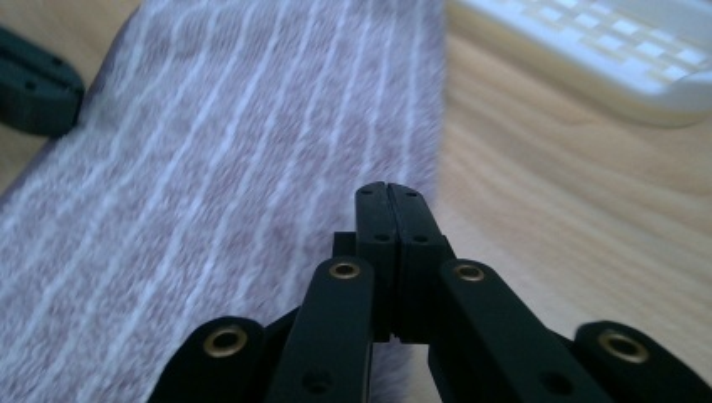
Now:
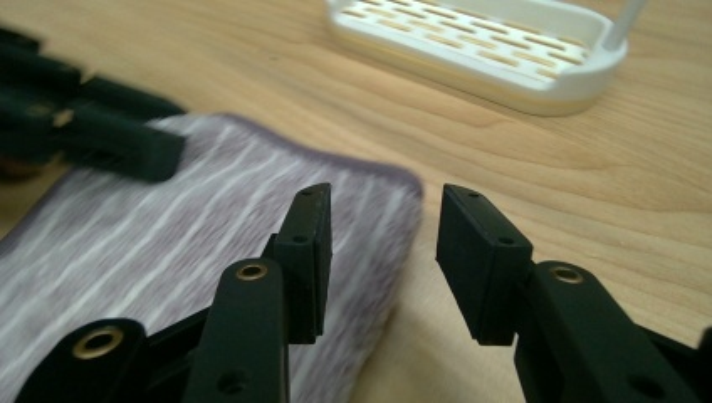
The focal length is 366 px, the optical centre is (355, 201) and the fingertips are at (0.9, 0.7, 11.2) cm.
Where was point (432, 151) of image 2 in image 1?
[511, 141]
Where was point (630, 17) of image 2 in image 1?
out of view
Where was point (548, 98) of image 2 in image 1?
[653, 104]
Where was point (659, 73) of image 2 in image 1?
out of view
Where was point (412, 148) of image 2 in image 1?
[490, 133]
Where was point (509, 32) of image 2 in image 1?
[618, 22]
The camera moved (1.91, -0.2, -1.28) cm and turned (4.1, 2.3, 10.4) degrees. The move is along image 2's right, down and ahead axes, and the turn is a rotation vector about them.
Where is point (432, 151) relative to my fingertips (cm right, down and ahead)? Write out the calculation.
Same point in image 1: (511, 141)
Lens distortion: small
Corrected for the turn = (511, 141) rotated by (-4.1, -2.3, -10.4) degrees = (482, 143)
Disparity in x = 482 - 432 = 50 px
Pixels from centre = 482 - 355 = 127 px
Depth = (focal length · move right - pixels from centre · move ahead) / disparity = (366 · 1.91 - 127 · (-1.28)) / 50 = (699.06 - (-162.56)) / 50 = 861.62 / 50 = 17.2 cm
Right of the camera = (x - centre x) · depth / focal length = (432 - 355) · 17.2 / 366 = 3.6 cm
Down from the camera = (y - centre y) · depth / focal length = (151 - 201) · 17.2 / 366 = -2.3 cm
From the fingertips = (right, down, depth) - fingertips = (3.6, -2.3, 17.2) - (0.9, 0.7, 11.2) = (2.7, -3.0, 6.0) cm
Is that point where the fingertips would close? no
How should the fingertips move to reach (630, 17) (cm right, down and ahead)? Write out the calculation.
Same point in image 1: out of view, so can't triangulate
Depth by eye ≈ 15.7 cm
Right of the camera = (x - centre x) · depth / focal length = (630 - 355) · 15.7 / 366 = 11.8 cm
Down from the camera = (y - centre y) · depth / focal length = (17 - 201) · 15.7 / 366 = -7.9 cm
From the fingertips = (right, down, depth) - fingertips = (11.8, -7.9, 15.7) - (0.9, 0.7, 11.2) = (10.9, -8.6, 4.5) cm
Is that point where the fingertips would close? no
